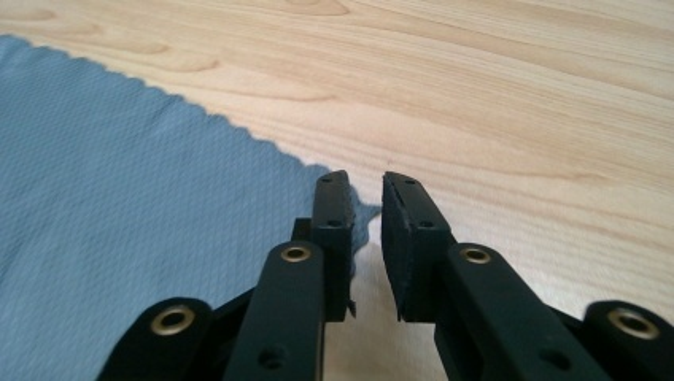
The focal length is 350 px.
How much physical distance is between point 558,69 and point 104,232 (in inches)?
8.21

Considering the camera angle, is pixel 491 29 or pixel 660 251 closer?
pixel 660 251

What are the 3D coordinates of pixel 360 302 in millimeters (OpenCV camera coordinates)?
(8, 37, 114)

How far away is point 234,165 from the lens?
143 millimetres

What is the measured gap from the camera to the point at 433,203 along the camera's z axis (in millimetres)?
84

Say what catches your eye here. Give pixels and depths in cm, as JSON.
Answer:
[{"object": "cloth", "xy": [120, 238], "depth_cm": 13.0}]

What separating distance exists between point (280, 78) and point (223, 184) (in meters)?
0.062

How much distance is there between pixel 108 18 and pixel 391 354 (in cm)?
23.2

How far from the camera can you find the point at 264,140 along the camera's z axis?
14.9 centimetres

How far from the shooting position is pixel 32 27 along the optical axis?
19.9 centimetres

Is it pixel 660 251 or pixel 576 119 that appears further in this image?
pixel 576 119

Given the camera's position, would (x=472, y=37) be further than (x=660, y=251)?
Yes

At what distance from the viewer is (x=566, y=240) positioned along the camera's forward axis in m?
0.120

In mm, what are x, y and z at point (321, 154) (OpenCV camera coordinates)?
(-6, -15, 144)

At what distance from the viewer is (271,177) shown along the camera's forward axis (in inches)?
5.49

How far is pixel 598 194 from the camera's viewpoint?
128mm

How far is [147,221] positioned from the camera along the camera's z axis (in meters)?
0.133

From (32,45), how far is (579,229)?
28.0 cm
